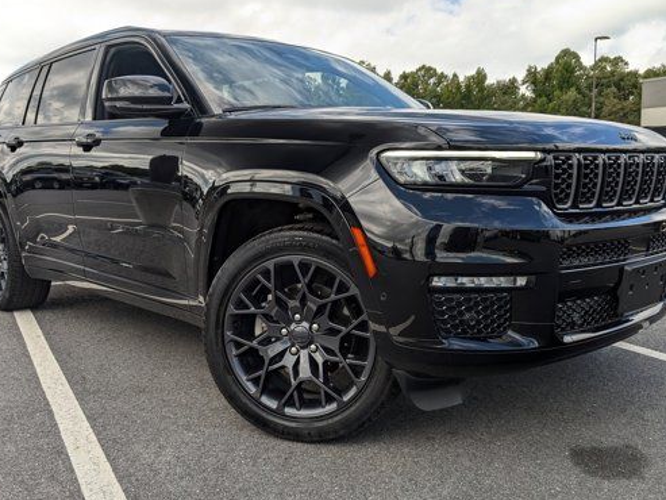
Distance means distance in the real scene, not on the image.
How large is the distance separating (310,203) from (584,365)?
193 cm

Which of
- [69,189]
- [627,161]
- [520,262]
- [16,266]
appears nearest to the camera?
[520,262]

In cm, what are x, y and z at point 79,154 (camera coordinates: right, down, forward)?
(-143, -54, 380)

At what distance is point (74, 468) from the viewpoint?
2.54 m

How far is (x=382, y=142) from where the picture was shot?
237 cm

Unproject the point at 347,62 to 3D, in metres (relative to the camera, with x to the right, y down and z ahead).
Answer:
(0.09, -1.19, 4.25)

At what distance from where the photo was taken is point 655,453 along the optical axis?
8.47 feet

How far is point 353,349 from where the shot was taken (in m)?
2.66

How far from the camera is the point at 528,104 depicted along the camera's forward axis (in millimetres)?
56303

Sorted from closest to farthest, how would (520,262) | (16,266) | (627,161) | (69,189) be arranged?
(520,262) → (627,161) → (69,189) → (16,266)

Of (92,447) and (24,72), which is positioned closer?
(92,447)

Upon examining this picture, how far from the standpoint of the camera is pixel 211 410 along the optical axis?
10.1 feet

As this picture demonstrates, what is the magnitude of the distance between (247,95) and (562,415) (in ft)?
6.81

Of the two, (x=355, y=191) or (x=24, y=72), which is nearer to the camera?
(x=355, y=191)

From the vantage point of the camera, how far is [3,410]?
3.11 metres

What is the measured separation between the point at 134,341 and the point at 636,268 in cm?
292

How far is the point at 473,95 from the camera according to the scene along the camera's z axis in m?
52.7

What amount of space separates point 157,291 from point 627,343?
270 cm

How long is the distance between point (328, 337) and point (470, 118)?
1.00 meters

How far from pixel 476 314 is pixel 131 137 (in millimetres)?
2040

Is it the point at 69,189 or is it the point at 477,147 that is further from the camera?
the point at 69,189

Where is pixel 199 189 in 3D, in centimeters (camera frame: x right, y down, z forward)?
(-59, -27, 296)

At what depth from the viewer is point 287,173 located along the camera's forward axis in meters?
2.61
